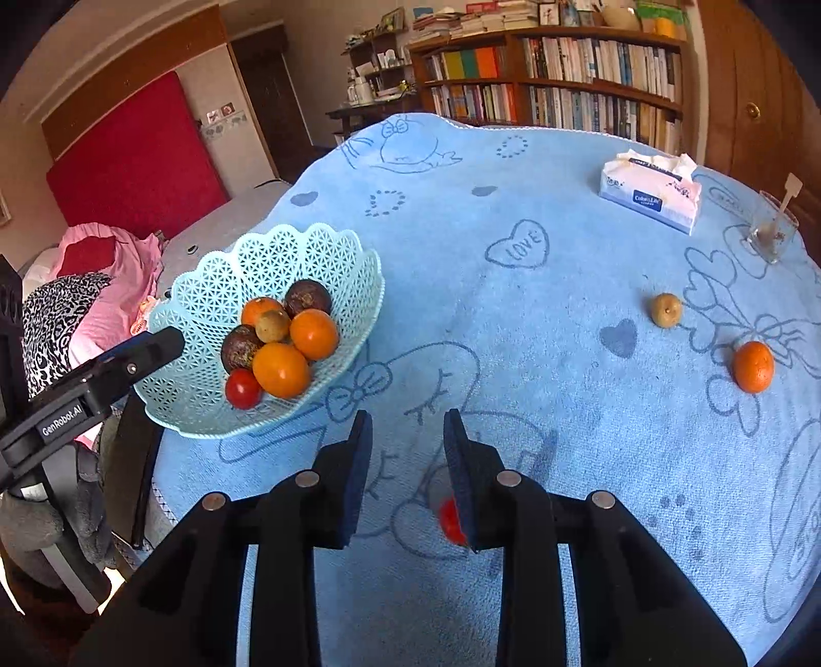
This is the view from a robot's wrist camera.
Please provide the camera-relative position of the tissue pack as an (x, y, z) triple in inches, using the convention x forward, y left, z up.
(9.4, -10.9, 6.6)
